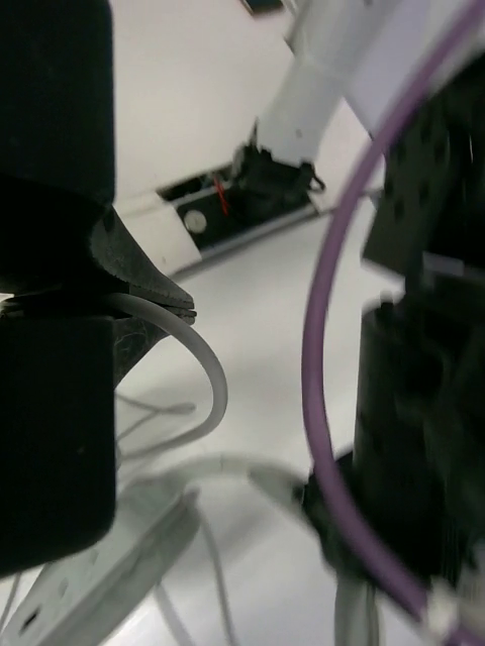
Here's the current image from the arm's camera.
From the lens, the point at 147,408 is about forty-five centimetres away.
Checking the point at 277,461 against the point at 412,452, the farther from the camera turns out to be the point at 277,461.
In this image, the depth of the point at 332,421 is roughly fifty-one centimetres.
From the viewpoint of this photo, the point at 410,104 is fourteen centimetres away.
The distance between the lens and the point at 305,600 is forty-three centimetres.
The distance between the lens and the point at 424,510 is sixteen centimetres.
